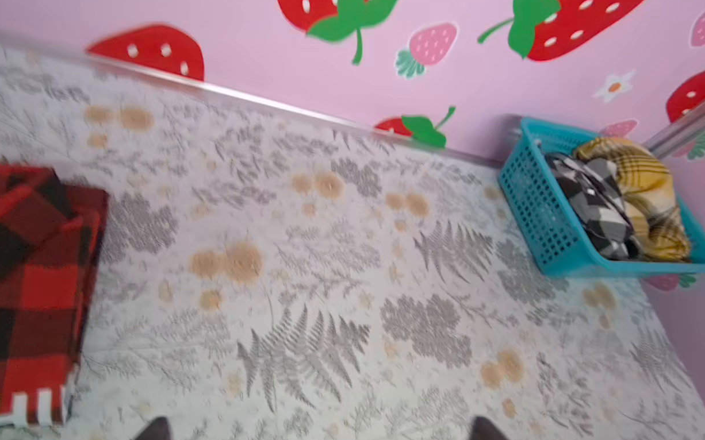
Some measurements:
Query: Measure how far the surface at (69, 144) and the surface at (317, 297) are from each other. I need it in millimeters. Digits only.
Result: 312
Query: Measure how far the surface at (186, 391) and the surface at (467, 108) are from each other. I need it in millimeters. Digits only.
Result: 543
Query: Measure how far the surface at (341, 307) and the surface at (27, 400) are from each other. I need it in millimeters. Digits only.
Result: 283
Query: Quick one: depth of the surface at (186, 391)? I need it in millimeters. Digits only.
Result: 334
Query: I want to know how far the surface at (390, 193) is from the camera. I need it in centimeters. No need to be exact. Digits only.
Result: 57
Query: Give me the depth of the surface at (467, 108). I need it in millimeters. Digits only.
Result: 634
